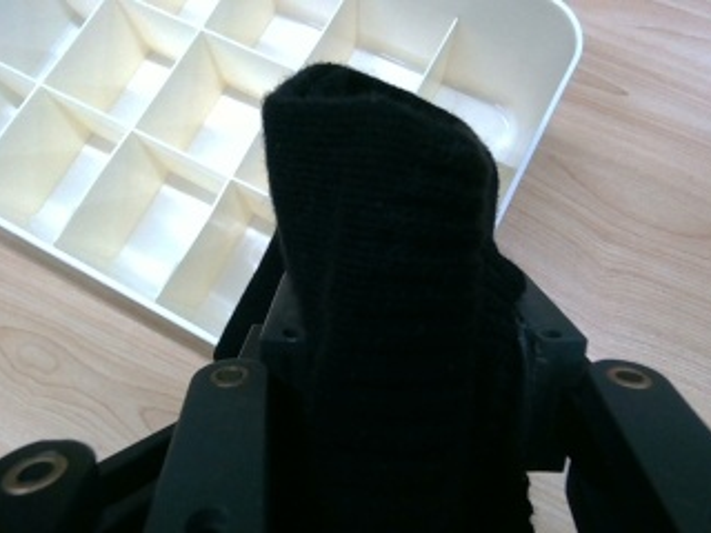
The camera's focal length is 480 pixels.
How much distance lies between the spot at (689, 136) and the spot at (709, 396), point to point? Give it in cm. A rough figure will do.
14 cm.
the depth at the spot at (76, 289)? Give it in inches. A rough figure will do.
10 in.
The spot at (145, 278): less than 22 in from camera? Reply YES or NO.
YES.
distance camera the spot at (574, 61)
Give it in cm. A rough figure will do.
19 cm.
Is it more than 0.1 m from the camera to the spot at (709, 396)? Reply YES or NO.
YES.
